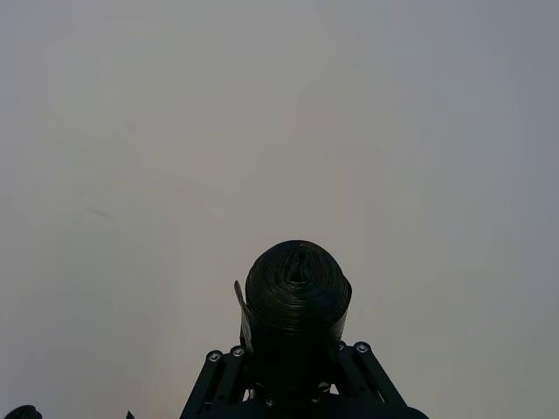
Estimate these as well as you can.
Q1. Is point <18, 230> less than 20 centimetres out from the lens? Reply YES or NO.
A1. NO.

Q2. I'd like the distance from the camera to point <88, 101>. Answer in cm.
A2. 45.4 centimetres.

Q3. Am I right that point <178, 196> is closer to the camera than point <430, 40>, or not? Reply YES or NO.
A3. NO.

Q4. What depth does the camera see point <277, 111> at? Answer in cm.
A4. 38.5 centimetres.

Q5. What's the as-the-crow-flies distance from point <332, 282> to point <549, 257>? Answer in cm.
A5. 31.3 centimetres.

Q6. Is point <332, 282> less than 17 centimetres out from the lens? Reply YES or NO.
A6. YES.

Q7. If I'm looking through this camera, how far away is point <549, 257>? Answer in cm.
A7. 31.7 centimetres.

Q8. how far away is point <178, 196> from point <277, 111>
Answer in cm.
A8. 15.8 centimetres.

